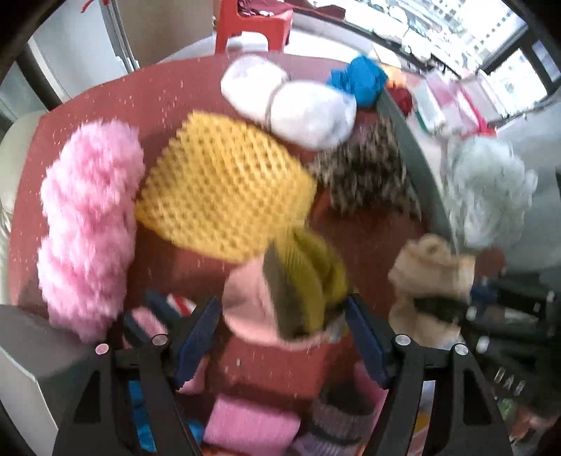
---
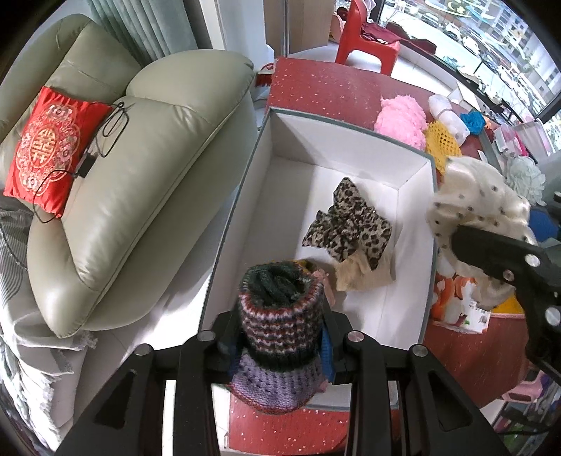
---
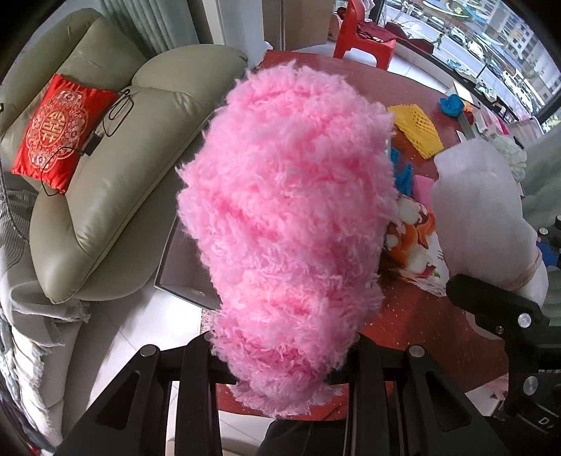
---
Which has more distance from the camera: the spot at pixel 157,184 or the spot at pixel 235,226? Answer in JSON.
{"answer": "spot at pixel 157,184"}

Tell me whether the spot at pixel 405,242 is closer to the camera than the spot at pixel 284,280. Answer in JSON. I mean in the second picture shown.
{"answer": false}

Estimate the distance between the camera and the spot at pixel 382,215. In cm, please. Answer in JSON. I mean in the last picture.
{"answer_cm": 6.6}

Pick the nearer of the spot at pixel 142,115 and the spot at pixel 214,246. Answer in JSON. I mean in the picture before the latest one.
{"answer": "spot at pixel 142,115"}

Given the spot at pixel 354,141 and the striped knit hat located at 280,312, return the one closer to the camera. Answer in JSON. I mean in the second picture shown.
{"answer": "striped knit hat located at 280,312"}

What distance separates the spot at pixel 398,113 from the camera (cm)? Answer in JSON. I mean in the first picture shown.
{"answer_cm": 17.6}

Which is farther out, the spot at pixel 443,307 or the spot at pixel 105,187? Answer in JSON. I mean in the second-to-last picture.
{"answer": "spot at pixel 105,187"}

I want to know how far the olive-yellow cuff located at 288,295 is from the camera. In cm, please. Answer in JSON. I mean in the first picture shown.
{"answer_cm": 9.3}

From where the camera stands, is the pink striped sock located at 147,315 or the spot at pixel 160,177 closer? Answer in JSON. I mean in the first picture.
{"answer": "pink striped sock located at 147,315"}

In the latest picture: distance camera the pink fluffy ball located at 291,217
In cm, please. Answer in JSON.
{"answer_cm": 5.9}

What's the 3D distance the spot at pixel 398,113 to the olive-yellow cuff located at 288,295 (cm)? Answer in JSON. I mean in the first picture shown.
{"answer_cm": 21.3}

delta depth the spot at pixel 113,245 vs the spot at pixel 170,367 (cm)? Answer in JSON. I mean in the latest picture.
{"answer_cm": 43.4}

